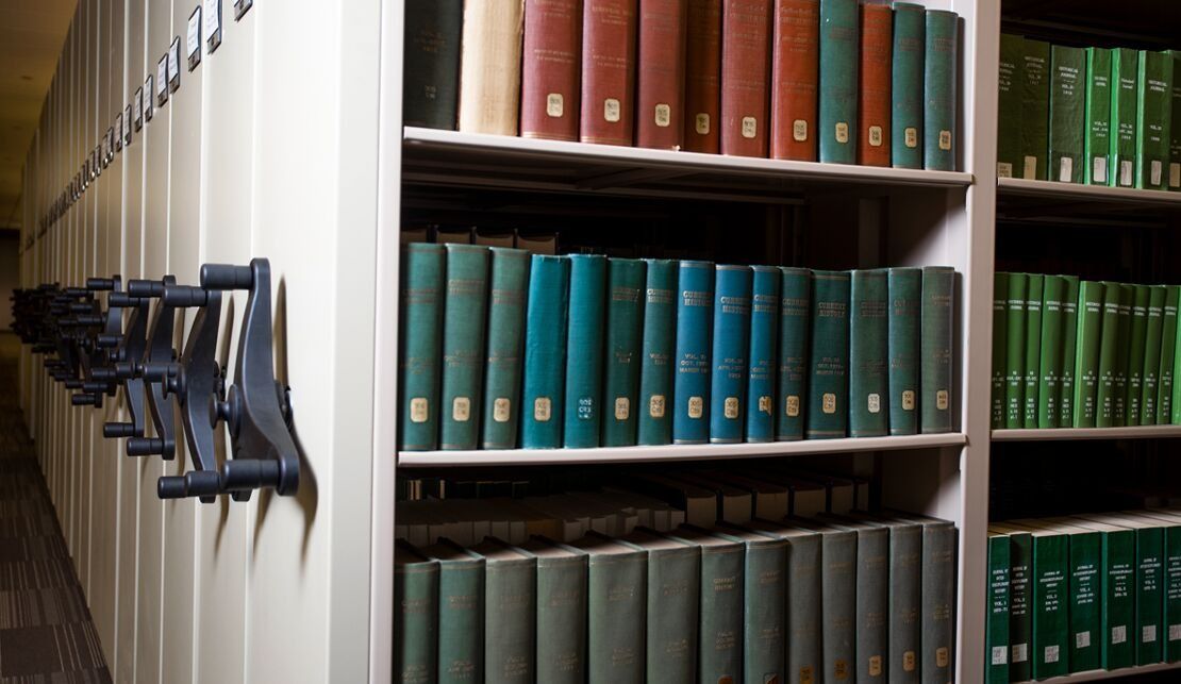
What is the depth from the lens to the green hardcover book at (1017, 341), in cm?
170.5
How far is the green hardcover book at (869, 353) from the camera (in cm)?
157.1
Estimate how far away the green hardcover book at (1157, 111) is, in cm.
182.2
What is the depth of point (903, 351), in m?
1.588
